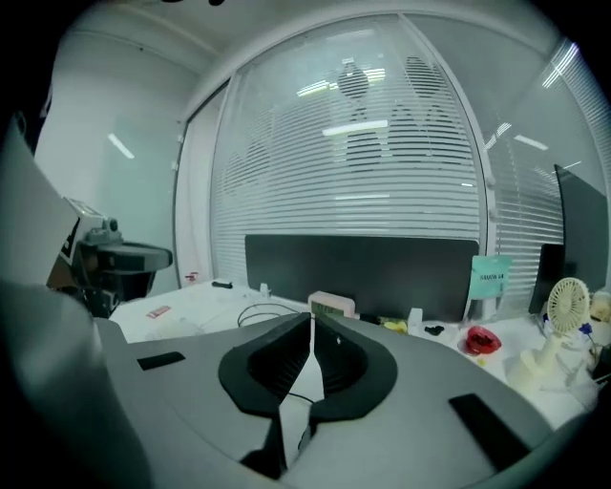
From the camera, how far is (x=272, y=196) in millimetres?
598

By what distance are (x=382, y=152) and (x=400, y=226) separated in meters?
0.256

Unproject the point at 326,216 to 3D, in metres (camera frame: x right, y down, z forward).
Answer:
(0.056, -0.094, 0.503)

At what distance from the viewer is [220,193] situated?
760mm

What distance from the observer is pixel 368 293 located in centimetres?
39.3

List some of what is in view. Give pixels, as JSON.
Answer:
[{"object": "black cable", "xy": [299, 395]}]

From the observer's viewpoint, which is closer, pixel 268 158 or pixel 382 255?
pixel 382 255

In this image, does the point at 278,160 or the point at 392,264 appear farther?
the point at 278,160

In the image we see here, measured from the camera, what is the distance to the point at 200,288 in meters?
0.579

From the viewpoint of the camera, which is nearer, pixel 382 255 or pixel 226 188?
pixel 382 255

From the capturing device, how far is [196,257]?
1.486 metres

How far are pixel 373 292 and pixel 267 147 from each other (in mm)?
746

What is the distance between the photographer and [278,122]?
1.876 ft

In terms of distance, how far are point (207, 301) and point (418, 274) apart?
0.727 m

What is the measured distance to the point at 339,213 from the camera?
0.484m

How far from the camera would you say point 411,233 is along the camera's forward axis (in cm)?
38.8

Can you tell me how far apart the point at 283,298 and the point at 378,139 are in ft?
2.214

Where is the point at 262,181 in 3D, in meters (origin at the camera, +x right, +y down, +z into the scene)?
(-0.223, -0.281, 0.618)
